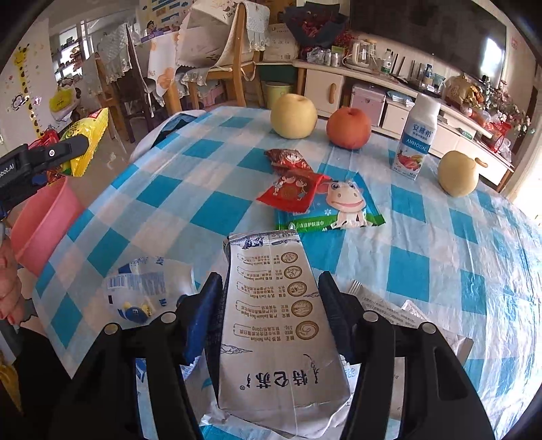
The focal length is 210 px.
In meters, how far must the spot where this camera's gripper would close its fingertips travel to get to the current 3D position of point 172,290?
0.087

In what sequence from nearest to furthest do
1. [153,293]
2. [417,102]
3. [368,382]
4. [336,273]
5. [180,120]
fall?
[368,382] < [153,293] < [336,273] < [417,102] < [180,120]

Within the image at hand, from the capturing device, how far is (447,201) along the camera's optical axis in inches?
9.88

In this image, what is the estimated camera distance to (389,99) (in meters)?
0.990

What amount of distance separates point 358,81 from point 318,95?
11.95 inches

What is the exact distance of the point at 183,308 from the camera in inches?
3.09

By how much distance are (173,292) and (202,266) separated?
0.155 ft

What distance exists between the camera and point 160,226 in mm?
223

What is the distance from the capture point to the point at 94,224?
22.4 cm

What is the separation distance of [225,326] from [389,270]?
0.173 meters

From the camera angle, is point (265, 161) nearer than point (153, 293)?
No

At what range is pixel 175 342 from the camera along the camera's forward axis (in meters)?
0.062

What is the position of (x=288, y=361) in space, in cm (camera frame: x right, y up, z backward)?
(0.6, -5.6, -7.1)

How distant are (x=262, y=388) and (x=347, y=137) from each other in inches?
13.14

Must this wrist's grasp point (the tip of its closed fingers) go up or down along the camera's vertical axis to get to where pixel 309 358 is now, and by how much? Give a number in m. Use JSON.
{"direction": "down", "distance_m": 0.018}

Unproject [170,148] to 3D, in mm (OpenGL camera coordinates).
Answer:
(-189, 139, -335)

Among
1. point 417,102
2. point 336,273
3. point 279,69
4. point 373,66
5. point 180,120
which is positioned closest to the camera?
point 336,273

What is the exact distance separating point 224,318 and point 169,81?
4.847 ft

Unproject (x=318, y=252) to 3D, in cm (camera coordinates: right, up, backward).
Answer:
(4.6, -2.8, -20.3)

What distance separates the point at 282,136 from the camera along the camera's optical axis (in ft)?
1.113

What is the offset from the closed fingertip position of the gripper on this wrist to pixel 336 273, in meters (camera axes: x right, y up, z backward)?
(0.059, -0.010, -0.058)

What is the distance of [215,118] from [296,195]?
0.337 metres

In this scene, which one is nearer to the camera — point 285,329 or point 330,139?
point 285,329

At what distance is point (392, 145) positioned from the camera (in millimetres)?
345

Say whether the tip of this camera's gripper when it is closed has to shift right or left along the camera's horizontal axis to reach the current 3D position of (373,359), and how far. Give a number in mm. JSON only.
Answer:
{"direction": "right", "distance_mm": 31}

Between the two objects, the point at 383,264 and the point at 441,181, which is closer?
the point at 383,264

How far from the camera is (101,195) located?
0.830ft
